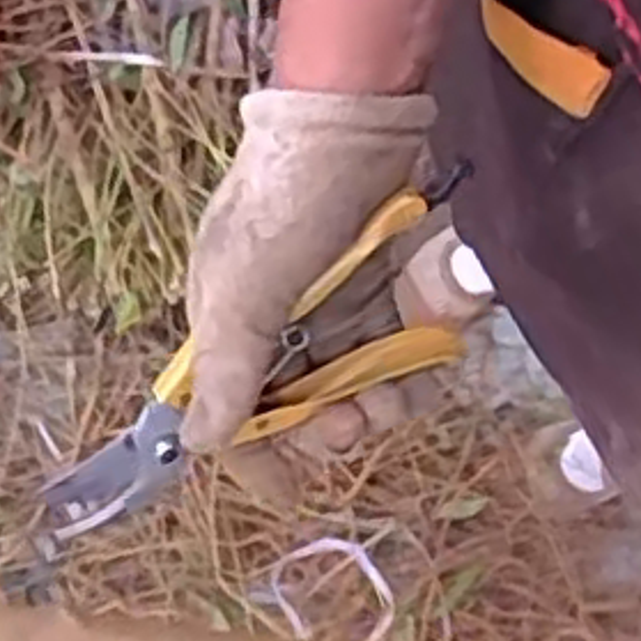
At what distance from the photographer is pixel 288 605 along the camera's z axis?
1.356 metres

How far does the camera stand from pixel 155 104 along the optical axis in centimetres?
136.4

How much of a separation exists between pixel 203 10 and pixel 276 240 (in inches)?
42.97

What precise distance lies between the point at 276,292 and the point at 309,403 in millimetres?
71

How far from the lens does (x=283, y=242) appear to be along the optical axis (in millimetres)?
415

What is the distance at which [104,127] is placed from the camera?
138.3cm

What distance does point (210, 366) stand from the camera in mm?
430

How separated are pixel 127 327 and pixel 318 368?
37.85 inches

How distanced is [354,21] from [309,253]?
0.077 m

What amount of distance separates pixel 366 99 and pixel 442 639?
1.023 metres

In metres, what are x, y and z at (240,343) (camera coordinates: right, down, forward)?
(-0.026, 0.007, 0.427)

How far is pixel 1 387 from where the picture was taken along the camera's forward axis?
145.9 centimetres

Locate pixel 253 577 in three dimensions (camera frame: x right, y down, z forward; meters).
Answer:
(-0.069, 0.264, 1.367)

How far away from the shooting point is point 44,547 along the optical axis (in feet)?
4.584

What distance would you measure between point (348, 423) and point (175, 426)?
0.062 meters

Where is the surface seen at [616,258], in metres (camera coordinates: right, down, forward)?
(0.127, -0.027, 0.548)

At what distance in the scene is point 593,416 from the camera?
31.54 inches

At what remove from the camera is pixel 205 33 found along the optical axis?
144.7 cm
